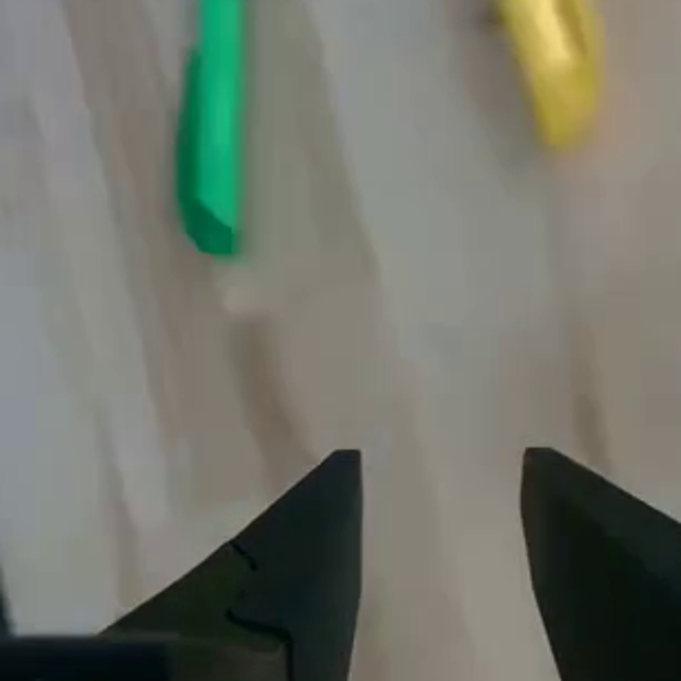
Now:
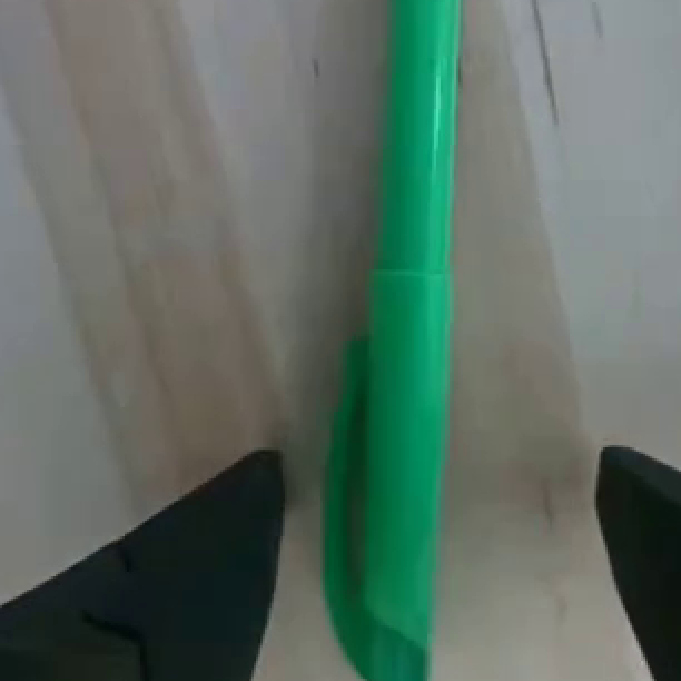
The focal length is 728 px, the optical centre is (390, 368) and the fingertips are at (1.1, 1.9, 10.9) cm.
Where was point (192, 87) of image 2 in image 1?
out of view
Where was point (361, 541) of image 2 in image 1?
[195, 157]
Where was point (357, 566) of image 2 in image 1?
[193, 173]
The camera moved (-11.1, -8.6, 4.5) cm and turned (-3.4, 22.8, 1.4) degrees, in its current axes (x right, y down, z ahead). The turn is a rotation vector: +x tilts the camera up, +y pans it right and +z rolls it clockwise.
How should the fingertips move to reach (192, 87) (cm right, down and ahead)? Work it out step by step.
Same point in image 1: out of view, so can't triangulate
Depth ≈ 10.2 cm
Right of the camera = (x − centre x) × depth ÷ focal length = (192 − 390) × 10.2 ÷ 728 = -2.8 cm
Down from the camera = (y − centre y) × depth ÷ focal length = (87 − 368) × 10.2 ÷ 728 = -3.9 cm
Offset = (right, down, depth) − fingertips = (-2.8, -3.9, 10.2) − (1.1, 1.9, 10.9) = (-3.9, -5.8, -0.7) cm
Is that point where the fingertips would close? no
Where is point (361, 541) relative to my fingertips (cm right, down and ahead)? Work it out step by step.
Same point in image 1: (195, 157)
Lens distortion: small
With the camera's turn undone = (195, 157) rotated by (3.4, -22.8, -1.4) degrees = (-192, 65)
Shift in x = -192 − 361 = -553 px
Pixels from centre = -192 − 390 = -582 px
Depth = (focal length × move right − pixels from centre × move ahead) ÷ shift = (728 × (-11.1) − (-582) × 4.5) ÷ (-553) = (-8080.8 − (-2619)) ÷ (-553) = -5461.8 ÷ (-553) = 9.9 cm
Right of the camera = (x − centre x) × depth ÷ focal length = (361 − 390) × 9.9 ÷ 728 = -0.4 cm
Down from the camera = (y − centre y) × depth ÷ focal length = (541 − 368) × 9.9 ÷ 728 = 2.4 cm
Offset = (right, down, depth) − fingertips = (-0.4, 2.4, 9.9) − (1.1, 1.9, 10.9) = (-1.5, 0.5, -1.0) cm
Is that point where the fingertips would close? yes
